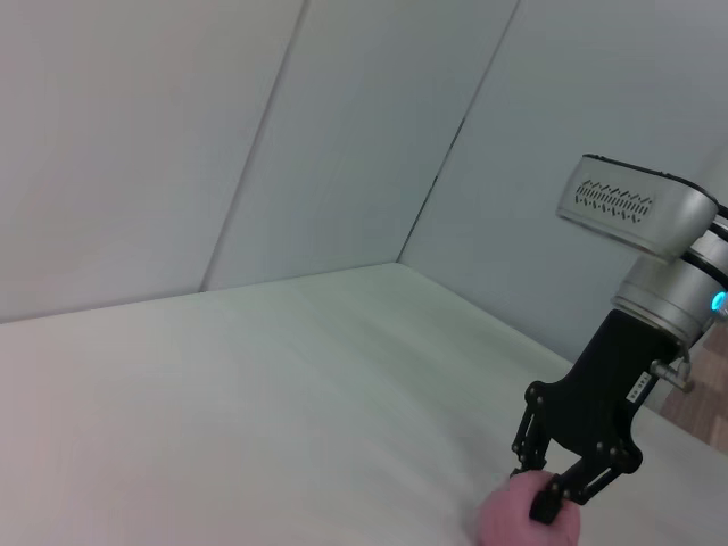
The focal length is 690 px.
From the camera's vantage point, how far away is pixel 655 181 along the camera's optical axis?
1.207 ft

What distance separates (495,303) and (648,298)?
524 mm

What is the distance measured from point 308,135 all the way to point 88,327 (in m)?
0.262

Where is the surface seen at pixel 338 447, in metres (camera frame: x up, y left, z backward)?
(-0.120, 0.013, -0.484)

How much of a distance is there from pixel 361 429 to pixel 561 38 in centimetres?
57.6

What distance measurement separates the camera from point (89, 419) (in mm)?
411

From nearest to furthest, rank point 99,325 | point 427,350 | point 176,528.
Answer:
point 176,528
point 99,325
point 427,350

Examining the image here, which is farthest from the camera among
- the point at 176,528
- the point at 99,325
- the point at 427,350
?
the point at 427,350

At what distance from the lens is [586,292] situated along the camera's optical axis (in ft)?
2.791

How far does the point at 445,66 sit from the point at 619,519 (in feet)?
1.660

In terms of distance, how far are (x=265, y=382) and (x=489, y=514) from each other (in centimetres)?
19.2

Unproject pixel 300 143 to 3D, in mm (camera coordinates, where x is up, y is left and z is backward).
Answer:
(121, 51, -635)

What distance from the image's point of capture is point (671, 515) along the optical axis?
1.937 feet

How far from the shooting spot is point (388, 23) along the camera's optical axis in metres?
0.657

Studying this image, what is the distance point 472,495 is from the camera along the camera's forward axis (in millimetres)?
496

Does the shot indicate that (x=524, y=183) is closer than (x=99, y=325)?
No

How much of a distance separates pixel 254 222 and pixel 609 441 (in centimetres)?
37.1

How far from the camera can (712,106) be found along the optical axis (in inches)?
30.20

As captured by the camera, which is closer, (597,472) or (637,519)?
(597,472)

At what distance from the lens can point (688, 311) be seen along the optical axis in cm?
38.2

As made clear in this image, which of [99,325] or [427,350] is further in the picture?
[427,350]

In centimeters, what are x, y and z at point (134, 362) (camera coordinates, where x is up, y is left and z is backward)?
(-6.0, 15.3, -48.1)

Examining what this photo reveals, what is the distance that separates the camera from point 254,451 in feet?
1.452
